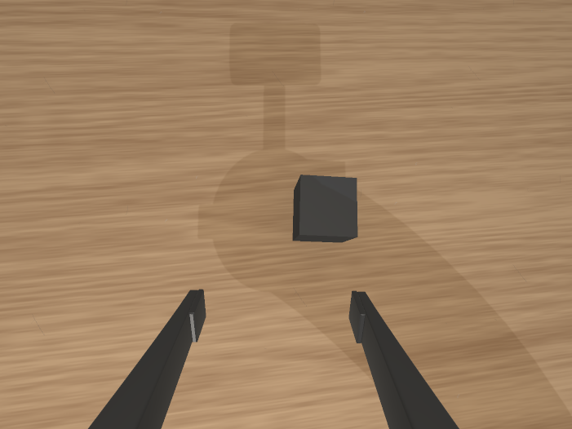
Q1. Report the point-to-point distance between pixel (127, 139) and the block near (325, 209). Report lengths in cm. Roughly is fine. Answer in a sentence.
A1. A straight line from pixel (127, 139) to the block near (325, 209) would be 16 cm long.

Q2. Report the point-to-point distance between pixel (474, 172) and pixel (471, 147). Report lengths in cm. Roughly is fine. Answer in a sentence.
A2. A straight line from pixel (474, 172) to pixel (471, 147) would be 2 cm long.

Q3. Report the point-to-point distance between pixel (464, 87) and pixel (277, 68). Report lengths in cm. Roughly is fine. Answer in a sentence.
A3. A straight line from pixel (464, 87) to pixel (277, 68) would be 17 cm long.

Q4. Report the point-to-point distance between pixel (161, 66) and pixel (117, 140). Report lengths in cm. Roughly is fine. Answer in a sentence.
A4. A straight line from pixel (161, 66) to pixel (117, 140) would be 7 cm long.

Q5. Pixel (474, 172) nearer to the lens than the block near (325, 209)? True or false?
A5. False

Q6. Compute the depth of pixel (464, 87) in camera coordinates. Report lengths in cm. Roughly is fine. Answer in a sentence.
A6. From the viewpoint of this photo, pixel (464, 87) is 27 cm away.

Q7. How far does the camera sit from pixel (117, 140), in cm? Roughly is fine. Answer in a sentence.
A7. Relative to the camera, pixel (117, 140) sits at a depth of 23 cm.

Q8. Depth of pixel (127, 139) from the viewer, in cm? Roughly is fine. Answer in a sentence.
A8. From the viewpoint of this photo, pixel (127, 139) is 23 cm away.

